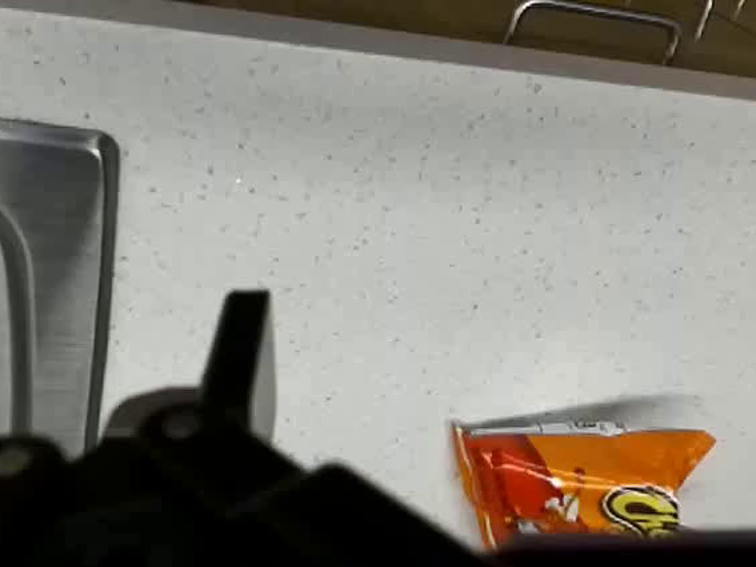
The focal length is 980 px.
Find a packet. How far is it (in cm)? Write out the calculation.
Pixel: (583, 478)
Opposite edges: (456, 477), (700, 463)
Size in pixels = √((700 - 456)² + (477 - 463)²) = 244 px
Real size ≈ 11.8 cm
Distance from the camera = focal length × real size / size in pixels = 980 × 11.8 / 244 = 47.4 cm
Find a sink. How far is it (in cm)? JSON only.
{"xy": [63, 211], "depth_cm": 37.5}
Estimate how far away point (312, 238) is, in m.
0.416
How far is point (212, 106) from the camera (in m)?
0.373
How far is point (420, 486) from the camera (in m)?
0.508
